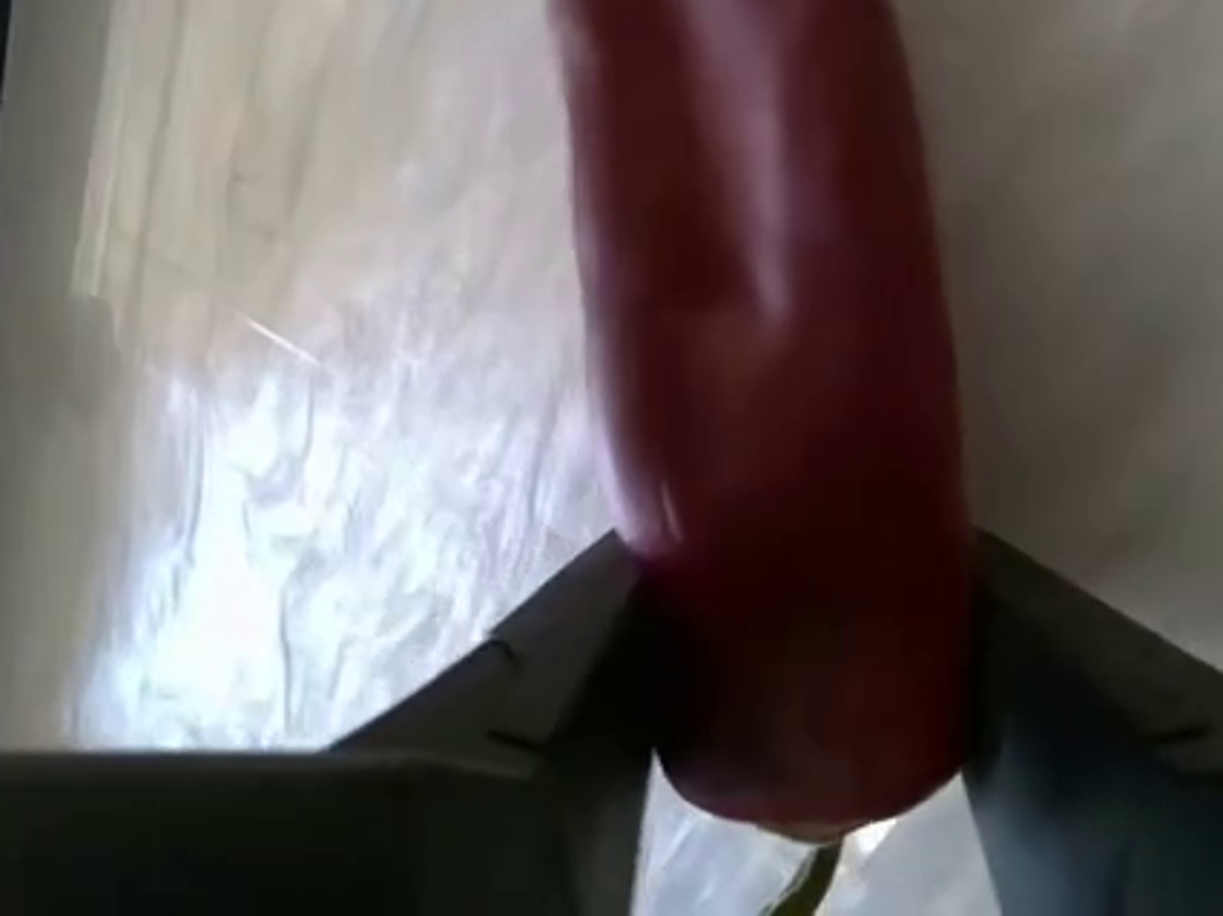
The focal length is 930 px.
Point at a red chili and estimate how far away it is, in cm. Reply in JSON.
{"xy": [759, 265], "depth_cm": 7.9}
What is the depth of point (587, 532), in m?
0.118
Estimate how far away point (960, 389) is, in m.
0.096
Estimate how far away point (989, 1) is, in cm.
8.5
